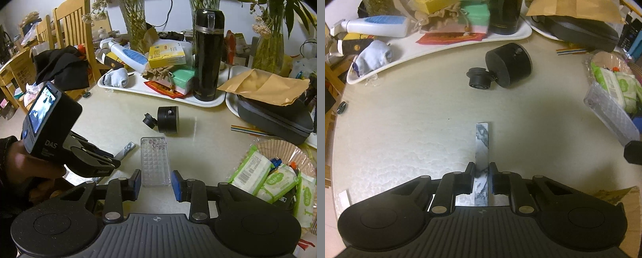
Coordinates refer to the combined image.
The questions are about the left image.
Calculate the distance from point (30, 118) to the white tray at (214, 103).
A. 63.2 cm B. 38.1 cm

B

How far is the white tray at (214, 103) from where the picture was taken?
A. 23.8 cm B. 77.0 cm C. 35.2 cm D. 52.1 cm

C

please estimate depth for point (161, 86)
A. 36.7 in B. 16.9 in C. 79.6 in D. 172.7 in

B

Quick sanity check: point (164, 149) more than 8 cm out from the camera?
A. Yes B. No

A

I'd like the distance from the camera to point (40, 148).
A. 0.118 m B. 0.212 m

A

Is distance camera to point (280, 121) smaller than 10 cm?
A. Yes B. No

B

